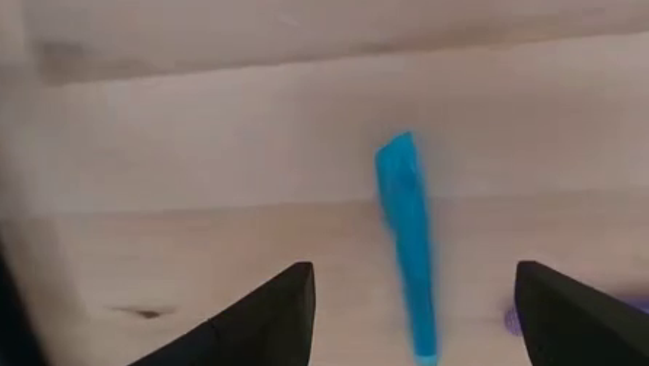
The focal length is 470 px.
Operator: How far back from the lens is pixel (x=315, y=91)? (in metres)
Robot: That's 0.154 m.
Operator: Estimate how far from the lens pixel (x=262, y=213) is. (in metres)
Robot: Its depth is about 0.174 m.
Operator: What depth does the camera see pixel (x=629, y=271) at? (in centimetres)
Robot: Around 14.7 cm.
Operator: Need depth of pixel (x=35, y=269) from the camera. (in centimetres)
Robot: The camera is 20.9 cm from pixel (x=35, y=269).
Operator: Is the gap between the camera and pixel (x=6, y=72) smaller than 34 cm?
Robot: yes
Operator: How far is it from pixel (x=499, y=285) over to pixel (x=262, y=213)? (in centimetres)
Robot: About 8.9 cm.
